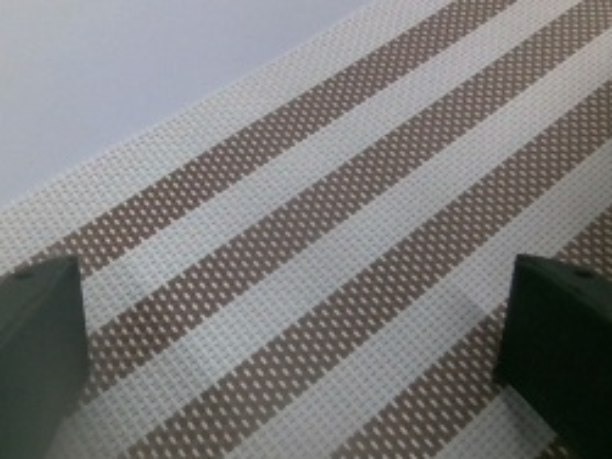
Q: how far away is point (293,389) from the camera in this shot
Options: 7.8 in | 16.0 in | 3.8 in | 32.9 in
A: 3.8 in
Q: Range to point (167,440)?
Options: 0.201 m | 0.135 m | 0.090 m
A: 0.090 m
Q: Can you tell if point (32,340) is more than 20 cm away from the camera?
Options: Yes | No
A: No
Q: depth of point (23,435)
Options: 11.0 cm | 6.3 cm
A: 6.3 cm
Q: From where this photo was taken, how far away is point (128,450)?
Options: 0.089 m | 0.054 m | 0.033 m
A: 0.089 m
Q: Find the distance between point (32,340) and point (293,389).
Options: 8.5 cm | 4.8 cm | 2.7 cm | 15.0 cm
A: 4.8 cm
